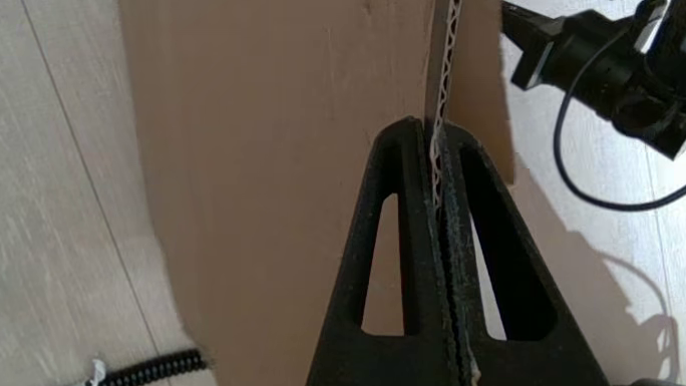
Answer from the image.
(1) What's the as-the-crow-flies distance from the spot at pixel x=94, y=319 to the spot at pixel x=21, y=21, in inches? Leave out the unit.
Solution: 10.7
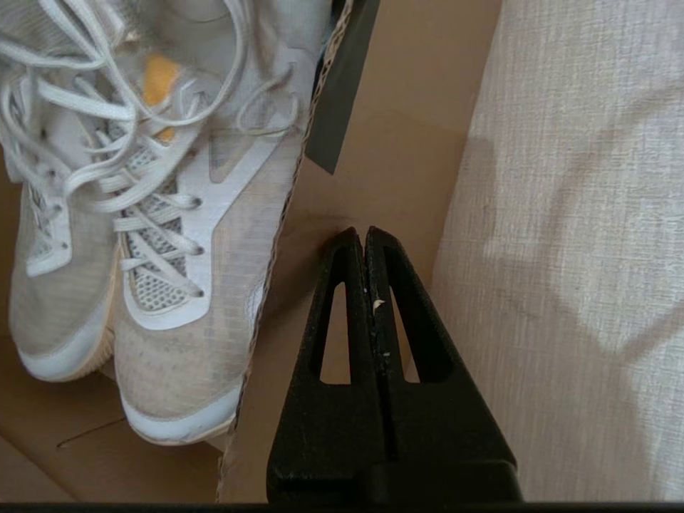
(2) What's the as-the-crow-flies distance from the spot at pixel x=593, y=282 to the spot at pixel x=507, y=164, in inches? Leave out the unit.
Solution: 2.5
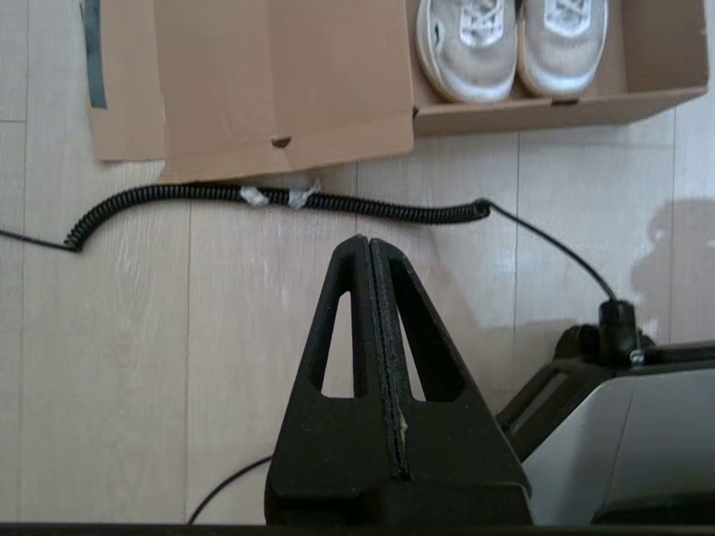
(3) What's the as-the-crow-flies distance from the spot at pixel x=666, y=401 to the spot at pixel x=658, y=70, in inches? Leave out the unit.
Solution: 17.0
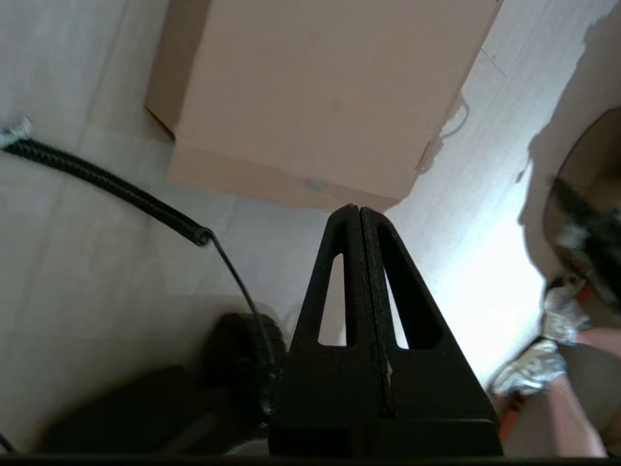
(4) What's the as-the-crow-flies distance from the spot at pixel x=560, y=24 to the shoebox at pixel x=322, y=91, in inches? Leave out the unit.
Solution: 25.8
